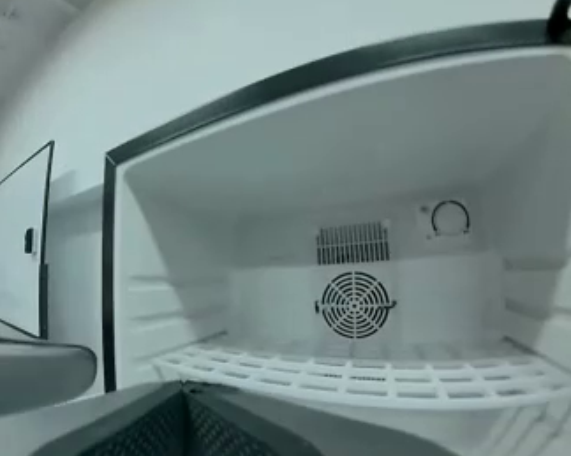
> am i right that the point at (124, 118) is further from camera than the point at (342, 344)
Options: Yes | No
Yes
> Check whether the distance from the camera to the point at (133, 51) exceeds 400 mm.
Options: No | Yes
Yes
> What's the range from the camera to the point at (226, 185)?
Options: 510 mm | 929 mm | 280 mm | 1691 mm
280 mm
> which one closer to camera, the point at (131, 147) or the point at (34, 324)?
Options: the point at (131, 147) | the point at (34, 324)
the point at (131, 147)
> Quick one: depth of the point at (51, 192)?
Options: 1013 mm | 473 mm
1013 mm
